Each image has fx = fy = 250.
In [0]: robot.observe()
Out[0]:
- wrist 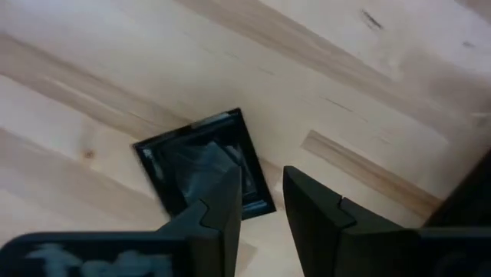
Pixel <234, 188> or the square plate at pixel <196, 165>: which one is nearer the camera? pixel <234, 188>
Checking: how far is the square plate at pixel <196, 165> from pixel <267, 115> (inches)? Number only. 1.9
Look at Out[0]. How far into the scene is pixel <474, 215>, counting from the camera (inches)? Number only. 5.4
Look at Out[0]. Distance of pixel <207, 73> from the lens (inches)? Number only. 5.3
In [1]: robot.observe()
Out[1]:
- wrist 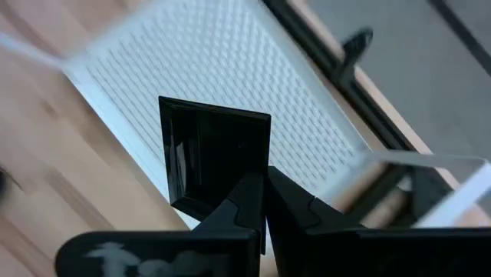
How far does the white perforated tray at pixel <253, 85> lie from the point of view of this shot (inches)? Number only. 12.1
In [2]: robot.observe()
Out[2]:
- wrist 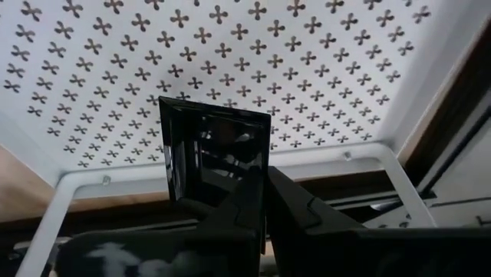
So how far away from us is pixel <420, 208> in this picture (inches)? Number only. 5.7
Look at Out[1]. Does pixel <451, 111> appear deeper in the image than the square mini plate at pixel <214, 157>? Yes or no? yes
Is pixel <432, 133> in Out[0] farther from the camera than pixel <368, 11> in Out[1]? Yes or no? no
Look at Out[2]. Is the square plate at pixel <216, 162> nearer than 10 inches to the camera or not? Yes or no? yes
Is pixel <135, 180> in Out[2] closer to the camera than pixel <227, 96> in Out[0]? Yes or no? no
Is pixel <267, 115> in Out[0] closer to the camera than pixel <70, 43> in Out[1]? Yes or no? yes
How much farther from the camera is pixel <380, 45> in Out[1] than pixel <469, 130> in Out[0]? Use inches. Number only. 43.7
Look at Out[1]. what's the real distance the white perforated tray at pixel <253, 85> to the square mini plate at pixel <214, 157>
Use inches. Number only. 8.0
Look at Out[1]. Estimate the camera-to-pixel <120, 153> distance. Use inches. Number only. 11.5
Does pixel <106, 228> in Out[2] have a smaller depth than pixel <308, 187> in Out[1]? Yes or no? yes
